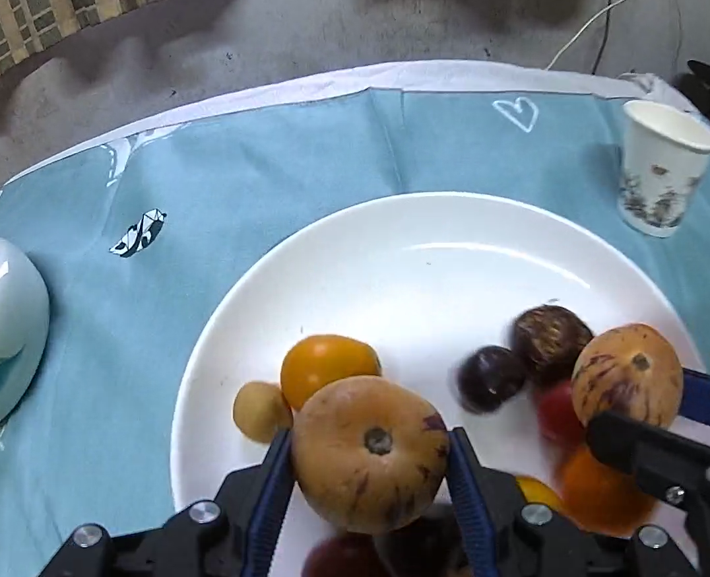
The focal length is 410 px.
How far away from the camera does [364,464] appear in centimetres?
9.3

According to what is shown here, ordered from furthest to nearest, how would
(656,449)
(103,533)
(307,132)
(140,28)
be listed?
(140,28)
(307,132)
(656,449)
(103,533)

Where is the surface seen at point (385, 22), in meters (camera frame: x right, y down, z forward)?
(0.056, -0.553, 0.708)

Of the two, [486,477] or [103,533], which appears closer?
[103,533]

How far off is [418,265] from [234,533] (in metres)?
0.169

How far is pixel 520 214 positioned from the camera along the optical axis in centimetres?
21.0

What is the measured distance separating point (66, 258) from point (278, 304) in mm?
194

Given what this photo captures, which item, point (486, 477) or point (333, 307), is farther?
point (333, 307)

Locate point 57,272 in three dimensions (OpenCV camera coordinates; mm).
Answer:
(-222, -19, 244)

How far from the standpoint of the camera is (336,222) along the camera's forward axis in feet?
0.693

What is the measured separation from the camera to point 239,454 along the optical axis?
0.533 feet

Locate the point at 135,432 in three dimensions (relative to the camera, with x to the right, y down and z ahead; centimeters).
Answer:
(-11.6, 7.2, 18.0)

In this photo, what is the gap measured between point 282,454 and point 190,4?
83.9cm

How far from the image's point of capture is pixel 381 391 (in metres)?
0.107

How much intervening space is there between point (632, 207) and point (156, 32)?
0.847m

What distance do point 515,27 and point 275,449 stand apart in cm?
95.8

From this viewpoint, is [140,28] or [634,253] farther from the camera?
[140,28]

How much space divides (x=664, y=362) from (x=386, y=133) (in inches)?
9.85

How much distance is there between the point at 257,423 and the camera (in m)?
0.158

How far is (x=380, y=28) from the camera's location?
0.717 meters

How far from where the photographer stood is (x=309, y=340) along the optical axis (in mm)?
165

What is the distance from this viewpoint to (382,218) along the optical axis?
0.216 m

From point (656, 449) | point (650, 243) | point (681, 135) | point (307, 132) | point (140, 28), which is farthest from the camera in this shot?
point (140, 28)
